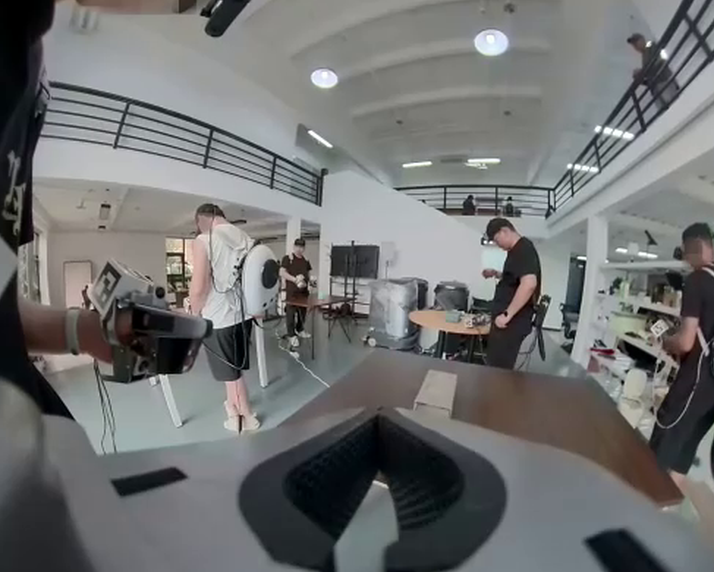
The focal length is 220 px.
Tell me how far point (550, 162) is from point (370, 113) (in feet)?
17.824

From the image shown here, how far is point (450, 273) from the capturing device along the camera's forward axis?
4.136 meters

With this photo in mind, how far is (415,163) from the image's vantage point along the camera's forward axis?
7.832 metres

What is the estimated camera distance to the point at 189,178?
2954 millimetres

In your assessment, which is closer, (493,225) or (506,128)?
(493,225)

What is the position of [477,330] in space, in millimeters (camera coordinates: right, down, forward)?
(1049, 383, 1736)

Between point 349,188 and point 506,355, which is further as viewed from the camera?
point 349,188

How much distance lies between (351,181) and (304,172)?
121.3cm

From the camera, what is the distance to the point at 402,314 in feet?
10.324

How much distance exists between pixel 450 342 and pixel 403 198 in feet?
10.566

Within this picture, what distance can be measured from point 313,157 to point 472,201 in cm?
505.2

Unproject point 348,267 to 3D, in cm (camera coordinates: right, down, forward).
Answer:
(-20.0, -41.4, 496.7)

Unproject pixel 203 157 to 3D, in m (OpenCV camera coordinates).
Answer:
(-2.654, -2.220, 3.174)

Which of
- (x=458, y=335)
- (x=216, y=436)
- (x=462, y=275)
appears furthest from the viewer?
(x=462, y=275)

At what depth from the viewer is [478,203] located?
551.4cm

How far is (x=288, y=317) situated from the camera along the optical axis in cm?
357.8

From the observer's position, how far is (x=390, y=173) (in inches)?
342.14

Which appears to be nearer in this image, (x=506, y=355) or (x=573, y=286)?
(x=506, y=355)

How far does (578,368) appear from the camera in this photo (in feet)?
7.443

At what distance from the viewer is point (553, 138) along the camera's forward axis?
12.275 ft

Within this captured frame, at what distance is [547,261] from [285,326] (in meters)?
6.819

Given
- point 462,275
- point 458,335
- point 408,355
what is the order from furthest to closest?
point 462,275 → point 458,335 → point 408,355

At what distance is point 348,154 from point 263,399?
7.074 meters
